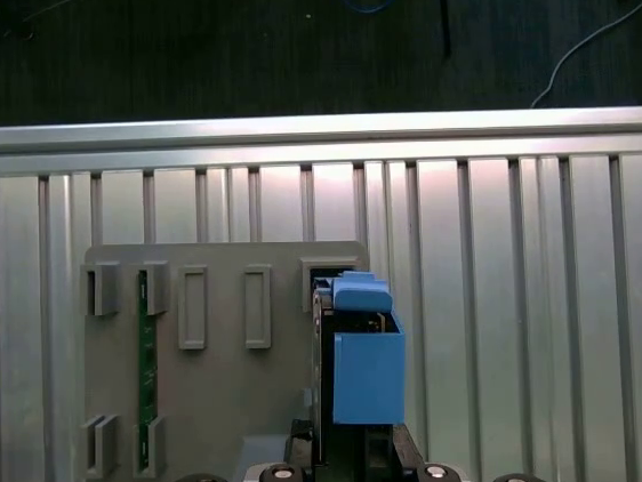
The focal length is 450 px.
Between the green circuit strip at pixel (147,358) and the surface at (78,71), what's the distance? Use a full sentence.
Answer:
The segment joining the green circuit strip at pixel (147,358) and the surface at (78,71) has a length of 111.2 centimeters.
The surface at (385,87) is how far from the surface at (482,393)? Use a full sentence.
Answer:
Going straight from the surface at (482,393) to the surface at (385,87) covers 98.4 centimeters.
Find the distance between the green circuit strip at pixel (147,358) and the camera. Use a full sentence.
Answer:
Seen from the camera, the green circuit strip at pixel (147,358) lies at a depth of 31.6 centimeters.
